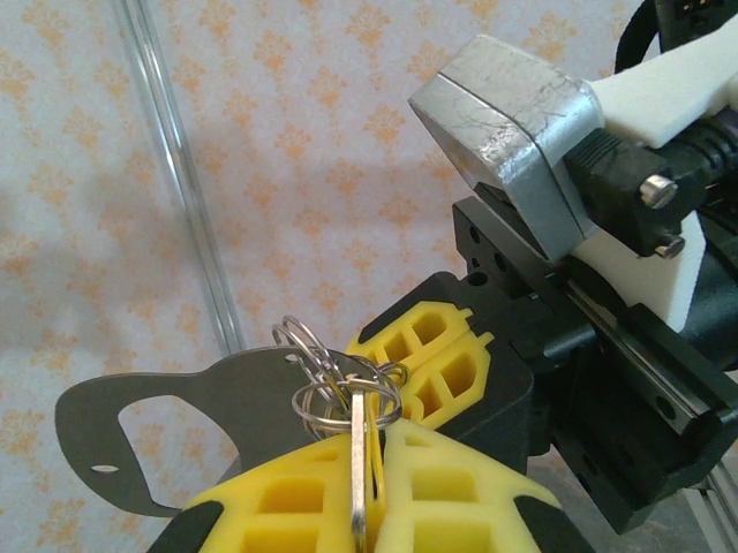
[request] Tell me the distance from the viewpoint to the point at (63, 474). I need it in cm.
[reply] Close to 52.9 cm.
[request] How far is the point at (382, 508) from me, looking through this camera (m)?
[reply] Estimated at 0.061 m.
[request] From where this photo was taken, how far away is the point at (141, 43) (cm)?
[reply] The depth is 65.2 cm.
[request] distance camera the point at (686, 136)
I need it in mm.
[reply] Depth: 80 mm.
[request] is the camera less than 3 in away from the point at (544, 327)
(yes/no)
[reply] no
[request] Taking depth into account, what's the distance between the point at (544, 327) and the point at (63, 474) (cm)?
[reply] Approximately 61.2 cm.
